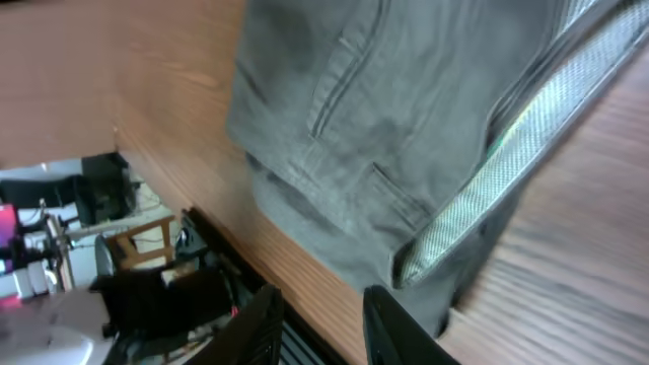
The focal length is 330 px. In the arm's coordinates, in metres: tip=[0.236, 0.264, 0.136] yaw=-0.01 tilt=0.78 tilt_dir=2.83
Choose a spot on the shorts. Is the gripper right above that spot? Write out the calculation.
Shorts: pixel (385, 112)
Spot straight below the gripper: (480, 206)
Gap right in the picture ≈ -0.078 m
Gap up in the picture ≈ 0.052 m
Picture right, in the arm's axes = (cos(yaw), sin(yaw)) = (cos(-0.01), sin(-0.01)) = (1.000, -0.010)
Picture up, in the arm's axes = (-sin(yaw), cos(yaw)) = (0.010, 1.000)
Move = gap right × picture right + gap up × picture up = -0.078 × (1.000, -0.010) + 0.052 × (0.010, 1.000) = (-0.077, 0.053) m
Goal = tip + move = (0.236, 0.264) + (-0.077, 0.053) = (0.159, 0.317) m
Distance to move = √((-0.077)² + 0.053²) = 0.093 m
Lined up (within 0.02 m)? 0.093 ≥ 0.02, so no
